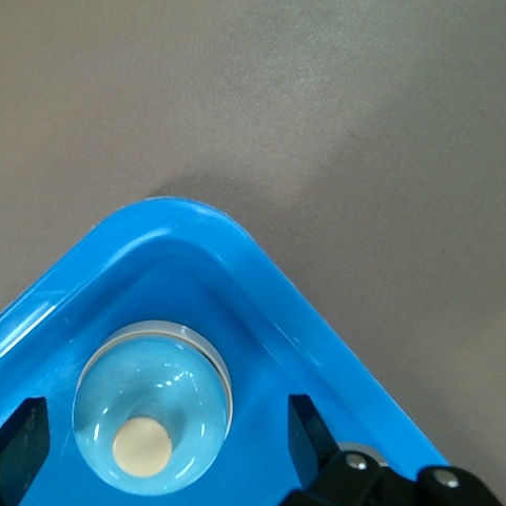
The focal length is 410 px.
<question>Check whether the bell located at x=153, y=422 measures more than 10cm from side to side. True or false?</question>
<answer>false</answer>
